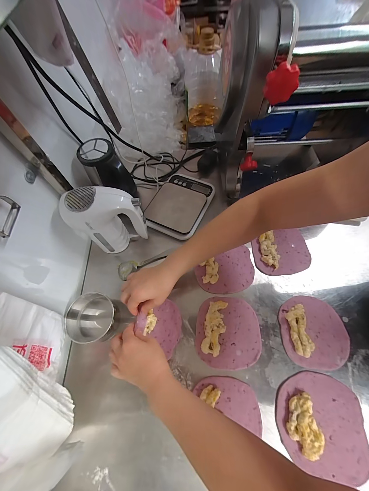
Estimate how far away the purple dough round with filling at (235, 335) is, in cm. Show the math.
Edge pixels: (228, 297), (228, 370)
Physical size ~ 15.4 cm
Size in pixels = 370 - 297 = 73 px
Focal length ~ 190 px
Depth = focal length * physical size / size in pixels = 190 * 15.4 / 73 = 40.1 cm
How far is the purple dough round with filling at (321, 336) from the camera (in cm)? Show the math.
Edge pixels: (313, 297), (313, 370)
Physical size ~ 15.0 cm
Size in pixels = 370 - 297 = 73 px
Depth = focal length * physical size / size in pixels = 190 * 15.0 / 73 = 39.0 cm
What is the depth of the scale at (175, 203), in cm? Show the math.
Edge pixels: (193, 177), (163, 233)
Physical size ~ 17.7 cm
Size in pixels = sqrt((193 - 163)**2 + (233 - 177)**2) = 64 px
Depth = focal length * physical size / size in pixels = 190 * 17.7 / 64 = 52.5 cm
